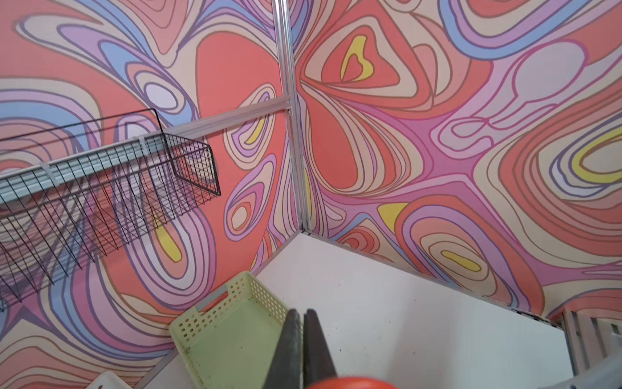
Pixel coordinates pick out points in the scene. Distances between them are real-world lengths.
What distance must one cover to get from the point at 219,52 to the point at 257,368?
676 mm

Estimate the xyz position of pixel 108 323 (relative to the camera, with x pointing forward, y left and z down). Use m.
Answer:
(0.479, 0.408, 0.241)

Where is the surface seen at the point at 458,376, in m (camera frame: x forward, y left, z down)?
(0.497, -0.285, 0.329)

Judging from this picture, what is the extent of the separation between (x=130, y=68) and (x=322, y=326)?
65.8 cm

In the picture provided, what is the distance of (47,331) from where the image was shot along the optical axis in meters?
0.405

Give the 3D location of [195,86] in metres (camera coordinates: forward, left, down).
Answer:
(0.539, 0.265, -0.231)

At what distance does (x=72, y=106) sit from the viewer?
1.249ft

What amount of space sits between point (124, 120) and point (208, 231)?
12.04 inches

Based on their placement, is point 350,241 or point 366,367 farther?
point 350,241

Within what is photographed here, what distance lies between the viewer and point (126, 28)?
1.370ft

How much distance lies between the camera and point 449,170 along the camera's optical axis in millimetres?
601

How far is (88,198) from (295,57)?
1.962 ft

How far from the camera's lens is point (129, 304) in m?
0.505

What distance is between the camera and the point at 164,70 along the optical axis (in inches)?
18.96

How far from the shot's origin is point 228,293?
0.631 m

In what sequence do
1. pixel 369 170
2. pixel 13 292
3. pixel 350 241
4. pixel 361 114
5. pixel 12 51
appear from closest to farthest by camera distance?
1. pixel 12 51
2. pixel 13 292
3. pixel 361 114
4. pixel 369 170
5. pixel 350 241

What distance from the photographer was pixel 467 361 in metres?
0.519

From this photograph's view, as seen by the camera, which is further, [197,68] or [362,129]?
[362,129]

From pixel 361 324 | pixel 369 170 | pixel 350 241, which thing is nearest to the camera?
pixel 361 324

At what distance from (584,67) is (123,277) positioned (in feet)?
3.002

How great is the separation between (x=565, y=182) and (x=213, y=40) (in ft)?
2.587

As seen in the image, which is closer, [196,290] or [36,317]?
[36,317]

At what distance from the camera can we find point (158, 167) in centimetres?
50.7
